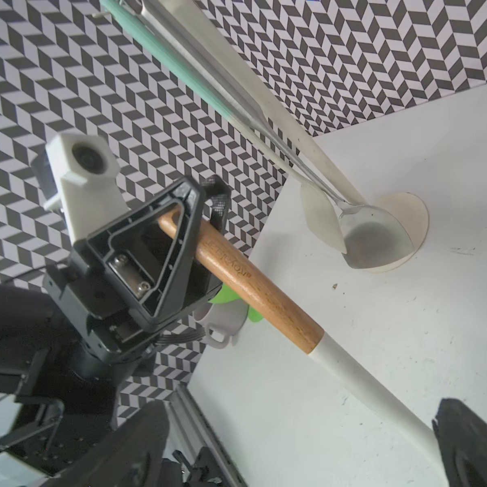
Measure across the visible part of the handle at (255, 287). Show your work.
True size ≈ 1.8 cm
Edges: (244, 300), (265, 276)
Size in the image = √((265 − 244)² + (300 − 276)²) = 32 px
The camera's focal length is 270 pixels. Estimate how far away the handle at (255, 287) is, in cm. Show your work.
Distance = focal length × true size / size in the image = 270 × 1.8 / 32 = 15.2 cm
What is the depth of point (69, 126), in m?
0.524
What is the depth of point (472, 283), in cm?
31.7
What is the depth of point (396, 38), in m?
0.456
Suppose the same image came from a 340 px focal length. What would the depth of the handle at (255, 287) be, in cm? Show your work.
Distance = focal length × true size / size in the image = 340 × 1.8 / 32 = 19.1 cm
